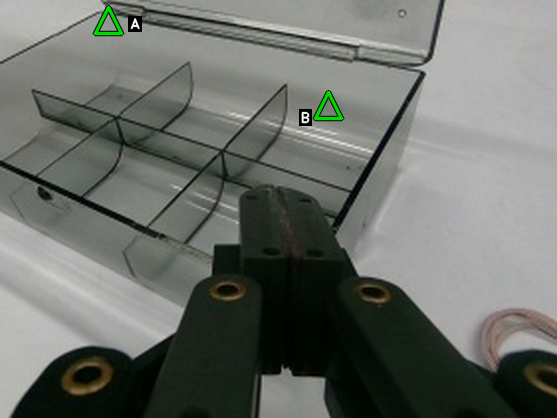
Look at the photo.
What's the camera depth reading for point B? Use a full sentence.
Point B has a depth from the camera of 21.3 centimetres.

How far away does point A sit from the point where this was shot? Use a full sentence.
Point A appears at a camera distance of 23.2 centimetres.

